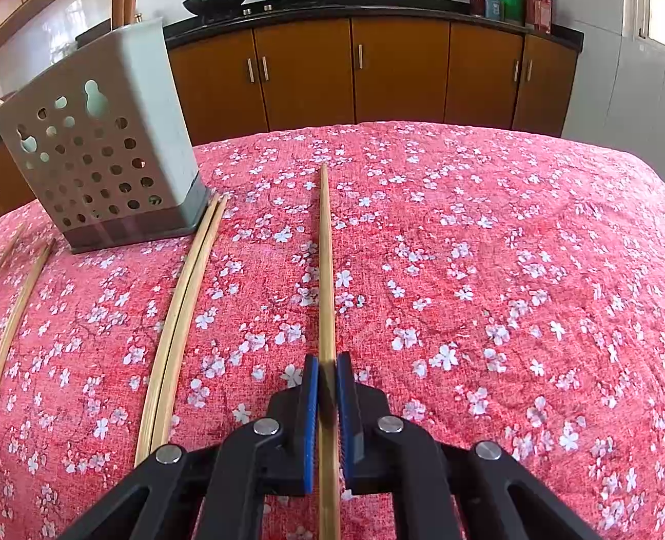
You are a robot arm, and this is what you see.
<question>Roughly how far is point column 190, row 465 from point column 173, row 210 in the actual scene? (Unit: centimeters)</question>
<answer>16.3 cm.</answer>
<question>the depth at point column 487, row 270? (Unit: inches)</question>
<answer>6.1 in.</answer>
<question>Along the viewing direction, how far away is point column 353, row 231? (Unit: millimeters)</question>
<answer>181 mm.</answer>
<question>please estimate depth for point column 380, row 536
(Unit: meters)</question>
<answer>0.077 m.</answer>
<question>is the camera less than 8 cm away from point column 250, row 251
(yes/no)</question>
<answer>No.</answer>
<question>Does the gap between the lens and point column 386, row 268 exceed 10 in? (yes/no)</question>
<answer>No.</answer>
